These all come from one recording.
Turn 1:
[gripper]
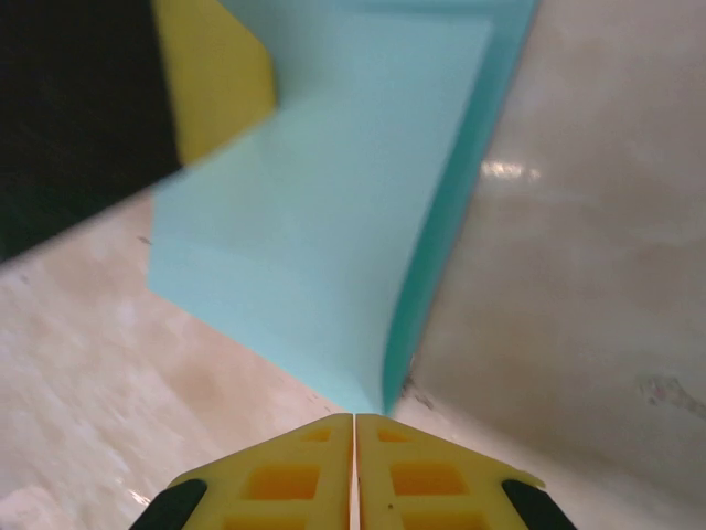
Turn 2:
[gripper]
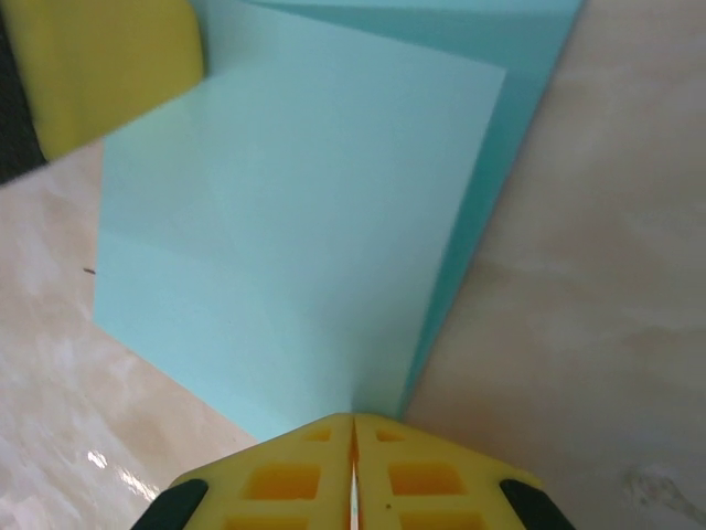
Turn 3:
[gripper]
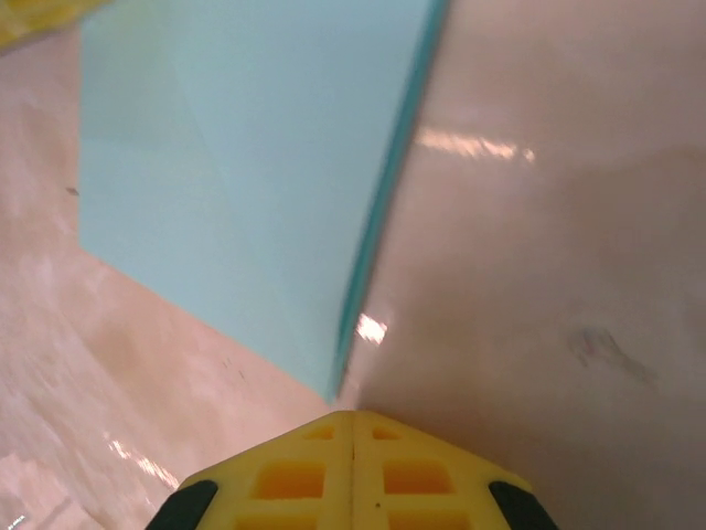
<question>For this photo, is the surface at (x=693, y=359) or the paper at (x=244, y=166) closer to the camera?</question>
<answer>The surface at (x=693, y=359)</answer>
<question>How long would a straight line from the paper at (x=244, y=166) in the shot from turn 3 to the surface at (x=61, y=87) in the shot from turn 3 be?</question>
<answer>Roughly 6.9 cm</answer>
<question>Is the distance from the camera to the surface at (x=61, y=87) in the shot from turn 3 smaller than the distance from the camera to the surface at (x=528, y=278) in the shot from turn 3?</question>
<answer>Nope</answer>
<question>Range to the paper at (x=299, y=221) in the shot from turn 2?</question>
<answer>Roughly 9.0 cm</answer>
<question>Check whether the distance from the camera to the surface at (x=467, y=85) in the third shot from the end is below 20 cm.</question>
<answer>Yep</answer>
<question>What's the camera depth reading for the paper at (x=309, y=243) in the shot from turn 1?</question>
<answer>Roughly 11.4 cm</answer>
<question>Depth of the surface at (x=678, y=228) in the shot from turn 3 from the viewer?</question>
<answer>Roughly 6.0 cm</answer>
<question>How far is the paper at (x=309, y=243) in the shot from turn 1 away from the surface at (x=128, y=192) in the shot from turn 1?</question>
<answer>Roughly 5.1 cm</answer>
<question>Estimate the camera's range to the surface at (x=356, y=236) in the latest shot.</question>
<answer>Roughly 8.5 cm</answer>
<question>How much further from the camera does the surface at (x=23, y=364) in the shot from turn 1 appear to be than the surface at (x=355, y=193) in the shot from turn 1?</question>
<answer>Roughly 9.9 cm</answer>
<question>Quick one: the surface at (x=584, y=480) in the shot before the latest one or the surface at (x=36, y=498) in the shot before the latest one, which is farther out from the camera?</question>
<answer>The surface at (x=36, y=498) in the shot before the latest one</answer>
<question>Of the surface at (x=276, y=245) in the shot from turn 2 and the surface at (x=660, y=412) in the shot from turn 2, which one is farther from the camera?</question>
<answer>The surface at (x=276, y=245) in the shot from turn 2</answer>
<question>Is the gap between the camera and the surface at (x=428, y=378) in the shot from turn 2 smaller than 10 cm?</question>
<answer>Yep</answer>
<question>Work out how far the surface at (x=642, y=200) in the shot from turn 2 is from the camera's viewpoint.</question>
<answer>Roughly 6.3 cm</answer>
